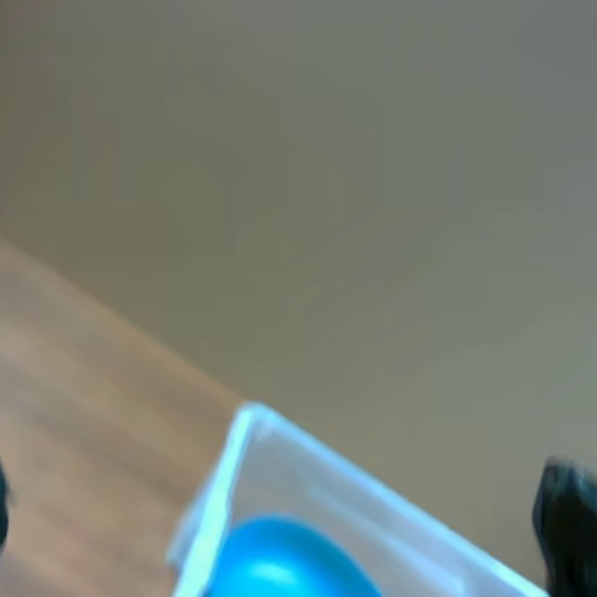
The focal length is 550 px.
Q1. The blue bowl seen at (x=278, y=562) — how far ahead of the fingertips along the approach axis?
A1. 0.259 metres

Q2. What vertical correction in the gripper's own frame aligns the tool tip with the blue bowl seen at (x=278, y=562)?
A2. 0.353 metres down

